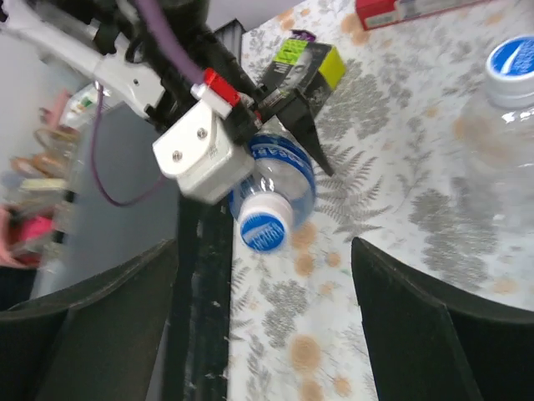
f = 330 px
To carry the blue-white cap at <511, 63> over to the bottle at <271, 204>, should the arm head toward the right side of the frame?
No.
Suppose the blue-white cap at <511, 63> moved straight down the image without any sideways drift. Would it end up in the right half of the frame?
Yes.
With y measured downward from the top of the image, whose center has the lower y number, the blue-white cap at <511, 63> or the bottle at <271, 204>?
The blue-white cap.
